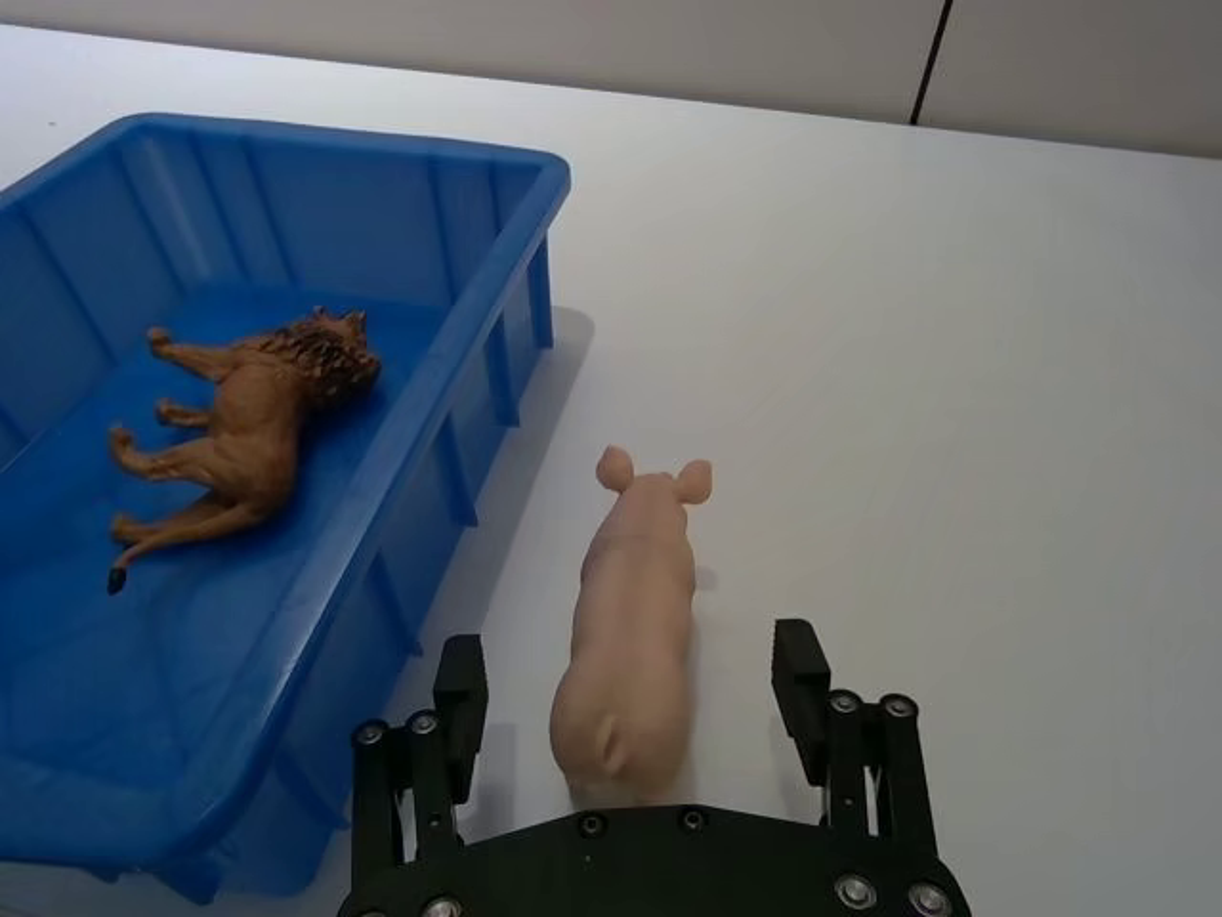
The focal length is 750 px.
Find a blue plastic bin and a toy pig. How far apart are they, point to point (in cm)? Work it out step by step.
Blue plastic bin: pixel (327, 148), depth: about 27.5 cm
Toy pig: pixel (631, 610), depth: about 16.6 cm
Gap in the image plane: about 18.3 cm
Depth gap = 27.5 - 16.6 = 10.9 cm
Total distance = sqrt(gap in the image plane^2 + depth gap^2) = sqrt(18.3^2 + 10.9^2) = 21.3 cm
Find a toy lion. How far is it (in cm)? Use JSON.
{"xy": [249, 411], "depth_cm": 23.5}
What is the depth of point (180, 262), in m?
0.314
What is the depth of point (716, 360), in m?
0.303
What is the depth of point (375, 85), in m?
0.482
